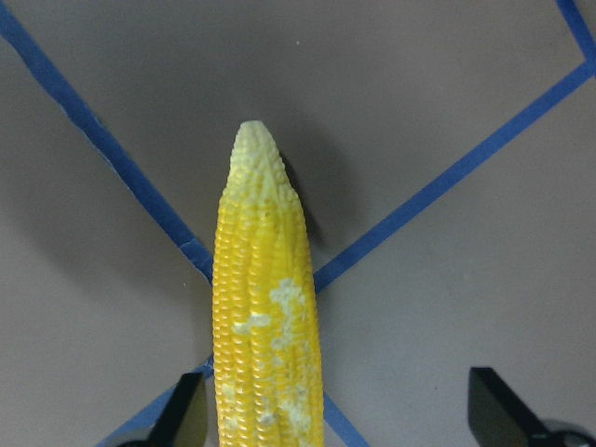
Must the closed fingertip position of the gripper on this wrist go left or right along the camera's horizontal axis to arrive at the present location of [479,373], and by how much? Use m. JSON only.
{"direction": "right", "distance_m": 0.044}

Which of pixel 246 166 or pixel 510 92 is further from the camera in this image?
pixel 510 92

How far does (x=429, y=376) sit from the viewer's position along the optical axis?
0.824 ft

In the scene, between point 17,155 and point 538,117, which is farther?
point 538,117

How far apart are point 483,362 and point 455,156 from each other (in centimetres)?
12.4

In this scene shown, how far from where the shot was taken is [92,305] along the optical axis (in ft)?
0.684

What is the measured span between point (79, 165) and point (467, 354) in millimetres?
232

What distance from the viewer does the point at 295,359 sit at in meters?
0.184

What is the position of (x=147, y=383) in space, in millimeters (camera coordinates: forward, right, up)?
(219, -78, -80)

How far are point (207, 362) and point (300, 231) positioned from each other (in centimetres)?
9.1

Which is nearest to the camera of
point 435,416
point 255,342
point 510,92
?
point 255,342

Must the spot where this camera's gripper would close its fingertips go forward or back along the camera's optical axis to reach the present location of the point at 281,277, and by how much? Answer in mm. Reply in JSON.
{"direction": "forward", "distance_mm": 20}

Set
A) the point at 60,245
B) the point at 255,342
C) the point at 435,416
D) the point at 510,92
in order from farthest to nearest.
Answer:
the point at 435,416
the point at 510,92
the point at 60,245
the point at 255,342

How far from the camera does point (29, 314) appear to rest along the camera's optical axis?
0.203 meters

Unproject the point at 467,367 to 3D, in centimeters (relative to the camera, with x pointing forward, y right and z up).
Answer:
(25.5, 9.8, -8.4)

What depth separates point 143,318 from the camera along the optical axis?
214 millimetres

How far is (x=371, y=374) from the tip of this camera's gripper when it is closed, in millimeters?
92

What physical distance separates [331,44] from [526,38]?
109 mm

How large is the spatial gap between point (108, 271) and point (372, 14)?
180mm

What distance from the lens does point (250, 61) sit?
20.6cm

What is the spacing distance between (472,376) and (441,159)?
12.5 cm

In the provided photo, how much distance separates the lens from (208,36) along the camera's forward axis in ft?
0.658

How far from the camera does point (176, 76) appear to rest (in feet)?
0.658

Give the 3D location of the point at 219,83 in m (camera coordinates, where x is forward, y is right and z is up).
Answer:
(0.205, -0.038, 0.067)

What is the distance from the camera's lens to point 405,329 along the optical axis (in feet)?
0.799

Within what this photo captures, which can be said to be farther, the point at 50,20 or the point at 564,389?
the point at 564,389

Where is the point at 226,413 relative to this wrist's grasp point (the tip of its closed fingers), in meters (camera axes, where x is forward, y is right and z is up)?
(0.028, -0.045, -0.025)
